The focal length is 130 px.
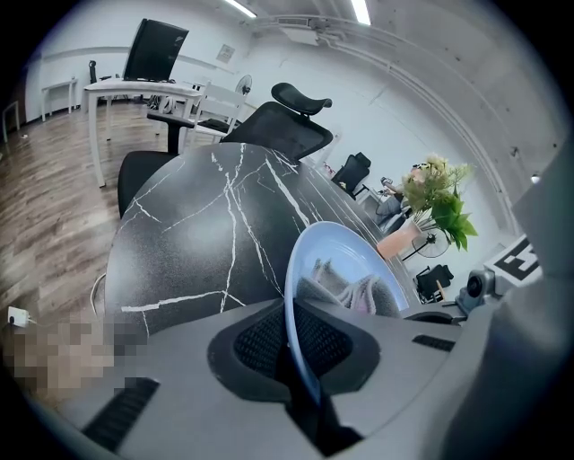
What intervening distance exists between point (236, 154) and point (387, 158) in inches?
113.27

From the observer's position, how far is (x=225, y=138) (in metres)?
0.664

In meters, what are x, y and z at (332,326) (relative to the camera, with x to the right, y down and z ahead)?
(0.026, 0.054, 0.066)

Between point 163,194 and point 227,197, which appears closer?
point 163,194

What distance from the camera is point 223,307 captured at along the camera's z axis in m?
0.086

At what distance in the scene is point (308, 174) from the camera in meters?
0.447

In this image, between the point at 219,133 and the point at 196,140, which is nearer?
the point at 219,133

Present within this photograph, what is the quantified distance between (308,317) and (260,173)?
250mm

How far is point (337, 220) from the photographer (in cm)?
31.2

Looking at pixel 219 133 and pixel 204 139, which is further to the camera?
pixel 204 139

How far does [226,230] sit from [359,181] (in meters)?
2.726

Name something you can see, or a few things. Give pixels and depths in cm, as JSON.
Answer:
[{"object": "plate", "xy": [334, 255], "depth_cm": 18.6}]

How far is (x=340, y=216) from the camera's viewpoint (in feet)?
1.142

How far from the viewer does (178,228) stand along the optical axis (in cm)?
10.1

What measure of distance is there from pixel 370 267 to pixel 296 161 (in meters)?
0.447

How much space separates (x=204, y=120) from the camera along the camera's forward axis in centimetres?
103.6

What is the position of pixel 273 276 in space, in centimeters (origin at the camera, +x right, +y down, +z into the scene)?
(-1.3, 4.3, 12.6)

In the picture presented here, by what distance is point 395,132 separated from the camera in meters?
1.739
